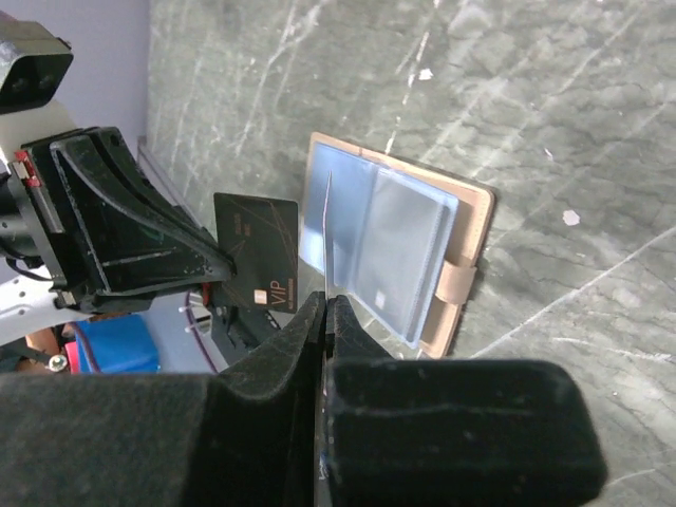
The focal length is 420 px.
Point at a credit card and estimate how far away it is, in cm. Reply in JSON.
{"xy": [257, 227], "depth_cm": 26.0}
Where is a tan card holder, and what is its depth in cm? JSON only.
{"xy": [472, 219], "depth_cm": 21.8}
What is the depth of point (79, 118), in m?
0.61
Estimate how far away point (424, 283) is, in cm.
23.3
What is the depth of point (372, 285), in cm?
27.4
